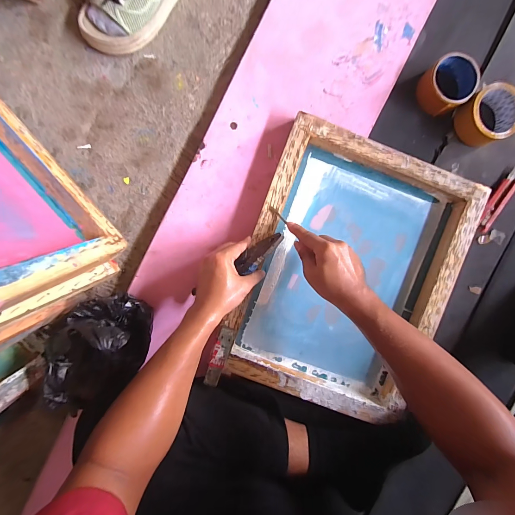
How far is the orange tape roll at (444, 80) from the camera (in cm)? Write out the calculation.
Edge pixels: (422, 109), (475, 61)
Actual size ≈ 13.0 cm
Apparent size = √((475 - 422)² + (109 - 61)²) = 72 px
Focal length ≈ 290 px
Distance = focal length · actual size / apparent size = 290 · 13.0 / 72 = 52.4 cm
